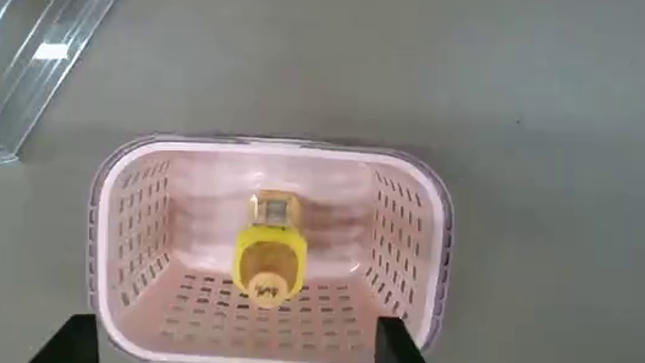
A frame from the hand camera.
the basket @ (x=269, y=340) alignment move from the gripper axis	right 8 mm, down 146 mm
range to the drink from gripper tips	222 mm
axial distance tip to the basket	273 mm
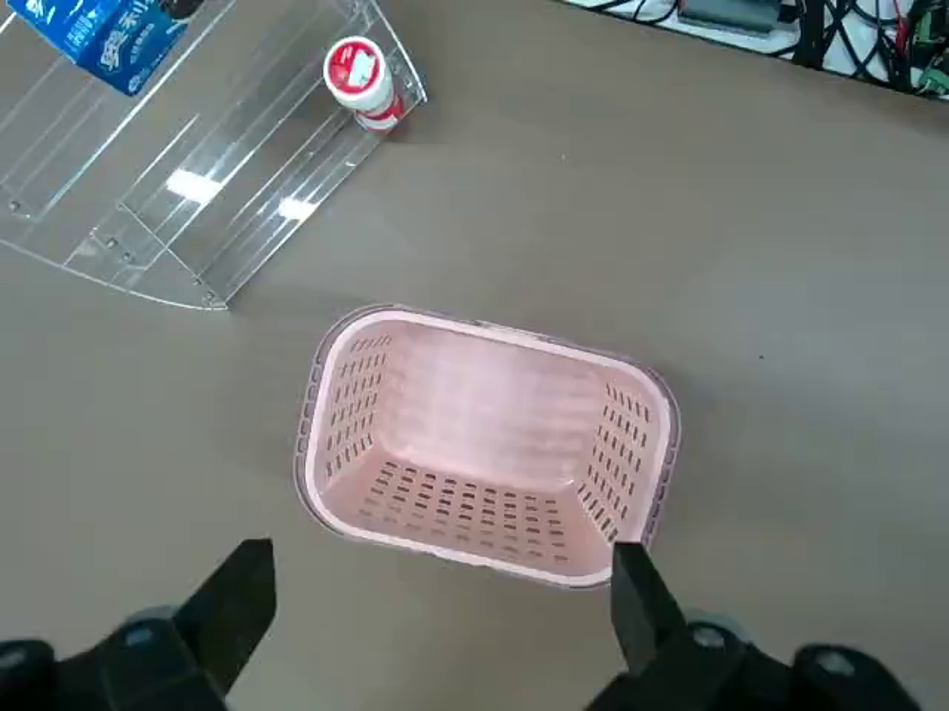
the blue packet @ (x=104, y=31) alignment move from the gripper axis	left 229 mm, up 232 mm
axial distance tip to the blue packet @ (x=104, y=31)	229 mm
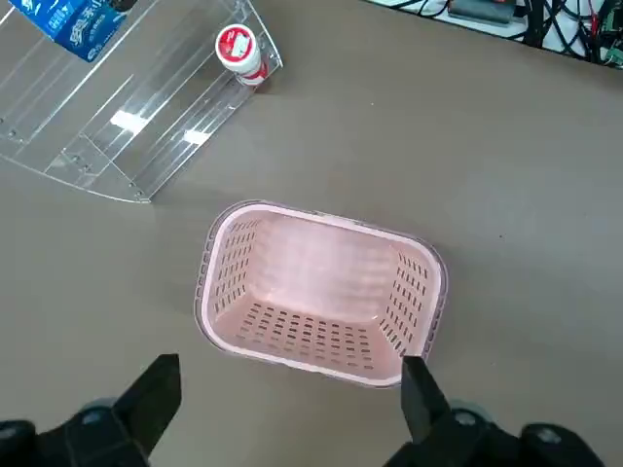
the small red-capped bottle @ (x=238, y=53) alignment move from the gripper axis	left 94 mm, up 246 mm
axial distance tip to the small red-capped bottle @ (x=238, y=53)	363 mm
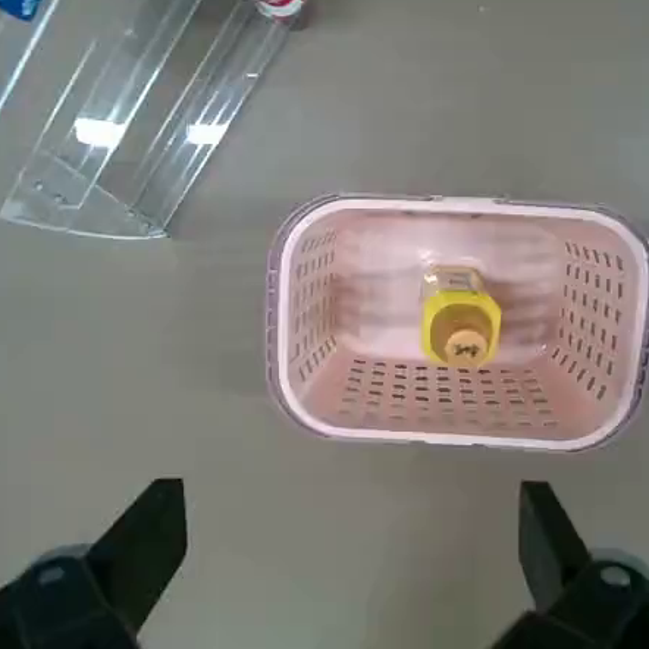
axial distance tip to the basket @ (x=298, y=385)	312 mm
